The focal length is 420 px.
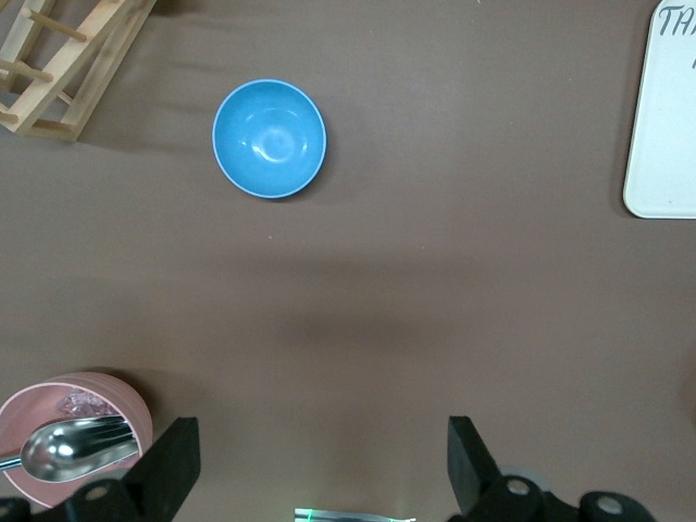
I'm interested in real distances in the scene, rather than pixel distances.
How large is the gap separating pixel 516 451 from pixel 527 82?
0.522 metres

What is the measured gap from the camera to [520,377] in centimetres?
60.5

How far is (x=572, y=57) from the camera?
0.511 metres

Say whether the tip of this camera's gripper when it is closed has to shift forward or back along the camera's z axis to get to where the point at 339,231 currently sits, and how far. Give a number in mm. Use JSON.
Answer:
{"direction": "forward", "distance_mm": 404}

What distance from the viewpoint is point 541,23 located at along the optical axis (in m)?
0.504

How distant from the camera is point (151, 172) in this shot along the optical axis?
0.560 meters

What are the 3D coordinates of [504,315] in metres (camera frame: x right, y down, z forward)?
(0.212, 0.070, 0.585)

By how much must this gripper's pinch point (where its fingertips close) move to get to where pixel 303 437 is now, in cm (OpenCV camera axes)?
(-6.2, 20.0, 47.5)

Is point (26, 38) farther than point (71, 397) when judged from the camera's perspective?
No

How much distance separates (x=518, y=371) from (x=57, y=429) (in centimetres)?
64.5

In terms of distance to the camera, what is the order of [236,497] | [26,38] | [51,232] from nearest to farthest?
1. [26,38]
2. [51,232]
3. [236,497]

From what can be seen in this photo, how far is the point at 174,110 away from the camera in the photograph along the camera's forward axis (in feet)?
1.778

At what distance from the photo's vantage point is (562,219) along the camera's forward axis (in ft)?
1.816

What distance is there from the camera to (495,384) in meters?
0.609

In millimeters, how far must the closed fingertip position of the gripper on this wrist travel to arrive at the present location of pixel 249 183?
410

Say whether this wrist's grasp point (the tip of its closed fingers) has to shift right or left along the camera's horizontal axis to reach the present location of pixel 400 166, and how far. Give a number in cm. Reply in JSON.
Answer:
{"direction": "right", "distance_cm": 7.4}

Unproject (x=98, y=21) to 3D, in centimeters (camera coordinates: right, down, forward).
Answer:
(-28.6, -27.6, 47.1)

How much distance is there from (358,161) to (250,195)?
15.0 centimetres

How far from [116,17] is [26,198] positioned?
0.912ft

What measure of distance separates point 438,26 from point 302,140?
215 mm

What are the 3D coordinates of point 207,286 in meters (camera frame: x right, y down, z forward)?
(-0.203, 0.029, 0.592)

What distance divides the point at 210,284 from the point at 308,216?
6.67 inches

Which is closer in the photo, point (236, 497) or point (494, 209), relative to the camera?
point (494, 209)

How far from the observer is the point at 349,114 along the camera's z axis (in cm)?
53.5

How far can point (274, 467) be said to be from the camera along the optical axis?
0.653m

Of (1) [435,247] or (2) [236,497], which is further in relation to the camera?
(2) [236,497]

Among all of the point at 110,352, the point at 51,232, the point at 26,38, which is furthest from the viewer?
the point at 110,352
